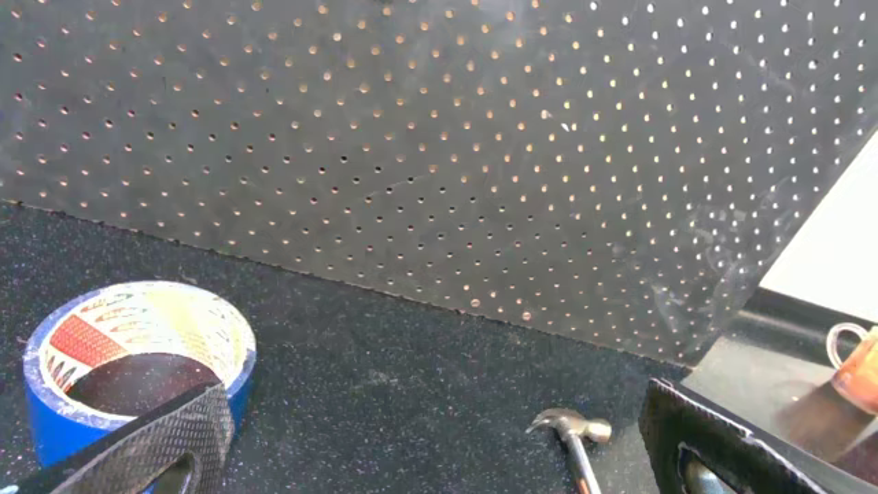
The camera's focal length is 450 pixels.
Pushing the blue tape roll at (69,424) from its right side in the image, would it travel toward the edge or the middle of the photo? Return JSON.
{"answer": "the edge"}
Which of the blue tape roll at (69,424) or the hammer at (563,419) could be slid left, as the camera sees it, without getting any closer to the other? Return JSON.
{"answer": "the blue tape roll"}
Could a small leftward step, from the camera's view, help line the gripper up with the hammer at (563,419)? Return JSON.
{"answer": "no"}
